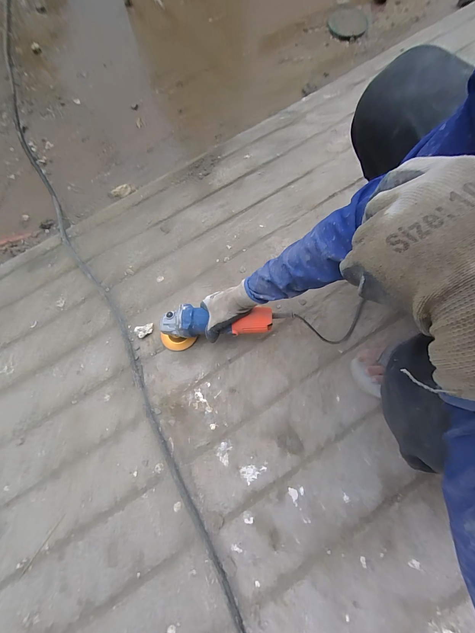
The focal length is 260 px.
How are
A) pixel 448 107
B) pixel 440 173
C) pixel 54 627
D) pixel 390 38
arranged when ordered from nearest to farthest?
pixel 440 173 → pixel 448 107 → pixel 54 627 → pixel 390 38

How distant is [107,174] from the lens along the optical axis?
97.1 centimetres

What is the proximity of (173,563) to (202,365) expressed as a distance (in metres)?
0.357

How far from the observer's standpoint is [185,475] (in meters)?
0.519

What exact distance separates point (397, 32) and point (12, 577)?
2.033m

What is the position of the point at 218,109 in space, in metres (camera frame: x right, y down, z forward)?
(-0.085, -0.915, 1.157)

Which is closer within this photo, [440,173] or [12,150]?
[440,173]

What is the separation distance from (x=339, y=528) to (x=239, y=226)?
732 mm

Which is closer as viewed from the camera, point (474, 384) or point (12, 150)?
point (474, 384)

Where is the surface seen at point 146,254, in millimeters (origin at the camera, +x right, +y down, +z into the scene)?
(-269, -183, 774)

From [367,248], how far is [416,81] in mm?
274

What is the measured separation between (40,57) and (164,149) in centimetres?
73.5

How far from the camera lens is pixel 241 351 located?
614 mm

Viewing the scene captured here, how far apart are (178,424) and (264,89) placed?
4.645 feet

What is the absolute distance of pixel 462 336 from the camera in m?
0.126

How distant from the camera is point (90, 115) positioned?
1025 millimetres

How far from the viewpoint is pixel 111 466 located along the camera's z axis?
544 millimetres

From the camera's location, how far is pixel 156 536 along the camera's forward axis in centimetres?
48.7

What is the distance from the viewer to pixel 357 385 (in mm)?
546

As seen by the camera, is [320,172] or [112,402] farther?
[320,172]

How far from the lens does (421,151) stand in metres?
0.258

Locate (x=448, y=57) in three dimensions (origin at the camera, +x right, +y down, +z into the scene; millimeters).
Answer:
(227, -279, 281)

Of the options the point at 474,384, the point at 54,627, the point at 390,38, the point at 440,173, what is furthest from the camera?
the point at 390,38
